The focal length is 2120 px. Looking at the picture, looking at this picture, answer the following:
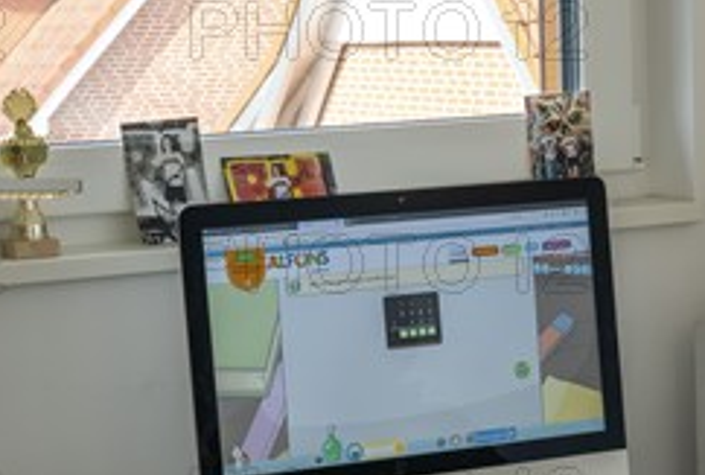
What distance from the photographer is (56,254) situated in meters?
2.57

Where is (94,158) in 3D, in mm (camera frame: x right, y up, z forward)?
(-322, 98, 2692)

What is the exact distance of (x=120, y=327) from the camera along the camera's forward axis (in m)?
2.60

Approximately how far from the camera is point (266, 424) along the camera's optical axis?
242 cm

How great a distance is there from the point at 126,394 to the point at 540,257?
53 centimetres

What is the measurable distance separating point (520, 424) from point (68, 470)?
1.81 ft

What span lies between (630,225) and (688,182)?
0.42ft

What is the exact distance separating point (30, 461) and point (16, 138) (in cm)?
39

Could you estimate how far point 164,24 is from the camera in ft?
8.99

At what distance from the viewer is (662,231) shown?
2911 millimetres

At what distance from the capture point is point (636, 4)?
299cm

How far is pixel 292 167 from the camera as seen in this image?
2754 mm

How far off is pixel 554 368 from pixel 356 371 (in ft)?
0.85

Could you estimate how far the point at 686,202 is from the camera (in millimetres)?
2915

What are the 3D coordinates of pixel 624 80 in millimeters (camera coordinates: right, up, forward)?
(384, 222, 2993)

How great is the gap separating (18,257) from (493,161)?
717 millimetres

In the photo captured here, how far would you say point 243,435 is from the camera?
2.40 meters

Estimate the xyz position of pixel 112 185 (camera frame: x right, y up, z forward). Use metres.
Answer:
(-0.30, 0.07, 2.70)
